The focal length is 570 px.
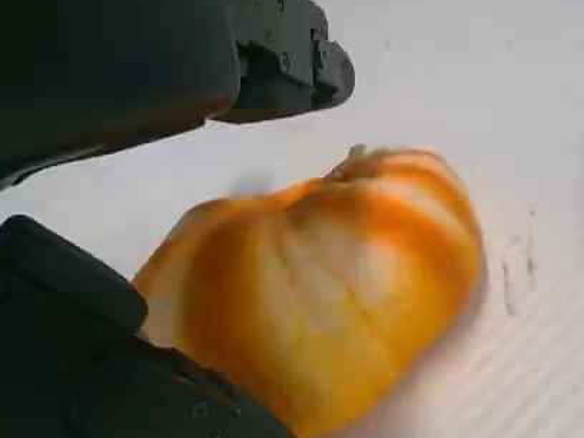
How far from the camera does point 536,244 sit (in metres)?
0.180

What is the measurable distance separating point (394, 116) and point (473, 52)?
0.049m

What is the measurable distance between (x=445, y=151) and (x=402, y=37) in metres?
0.107

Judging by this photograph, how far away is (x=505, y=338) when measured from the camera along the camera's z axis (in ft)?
0.529

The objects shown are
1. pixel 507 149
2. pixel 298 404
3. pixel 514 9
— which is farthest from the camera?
pixel 514 9

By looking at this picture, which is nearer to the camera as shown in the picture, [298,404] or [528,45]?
[298,404]

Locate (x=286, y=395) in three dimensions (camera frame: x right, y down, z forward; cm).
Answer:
(-0.1, 4.3, 13.4)

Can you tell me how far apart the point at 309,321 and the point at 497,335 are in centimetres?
6.0

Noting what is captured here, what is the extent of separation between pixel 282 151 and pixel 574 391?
0.178 metres

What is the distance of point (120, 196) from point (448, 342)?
0.217m

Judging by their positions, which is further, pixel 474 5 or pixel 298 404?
pixel 474 5

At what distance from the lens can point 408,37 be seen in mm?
309

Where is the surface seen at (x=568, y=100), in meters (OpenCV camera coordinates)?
(0.103, -0.044, 0.220)

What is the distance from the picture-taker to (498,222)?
0.193m

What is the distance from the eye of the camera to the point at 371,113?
273 millimetres

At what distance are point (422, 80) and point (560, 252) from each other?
0.411 feet

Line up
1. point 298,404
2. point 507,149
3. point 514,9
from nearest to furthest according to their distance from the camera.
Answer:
point 298,404
point 507,149
point 514,9

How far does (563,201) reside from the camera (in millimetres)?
188

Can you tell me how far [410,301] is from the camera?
146 mm

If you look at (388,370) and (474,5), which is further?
(474,5)

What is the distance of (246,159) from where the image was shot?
0.292 m

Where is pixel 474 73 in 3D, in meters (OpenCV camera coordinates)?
(0.080, -0.064, 0.258)

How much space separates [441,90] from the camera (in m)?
0.261
